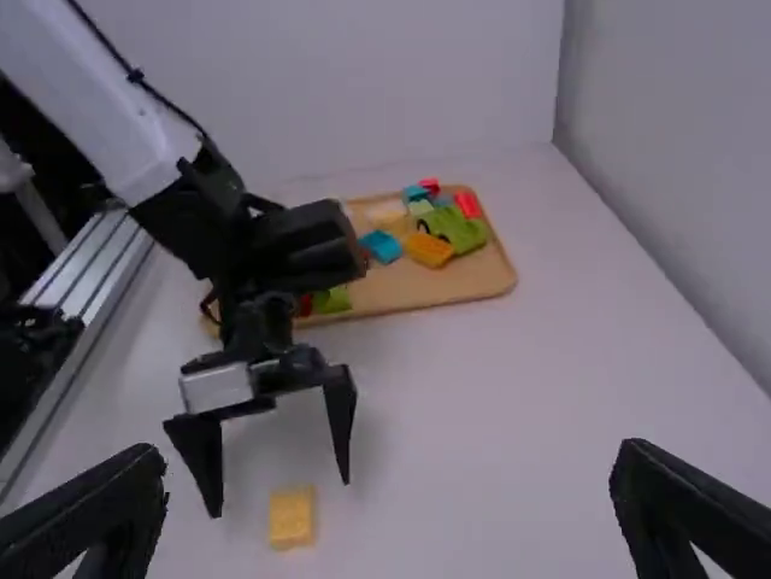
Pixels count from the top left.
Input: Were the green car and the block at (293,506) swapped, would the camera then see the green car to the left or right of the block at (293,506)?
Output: left
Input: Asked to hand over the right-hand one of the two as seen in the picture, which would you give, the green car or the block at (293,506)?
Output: the green car
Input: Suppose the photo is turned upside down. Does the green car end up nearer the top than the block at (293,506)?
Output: no
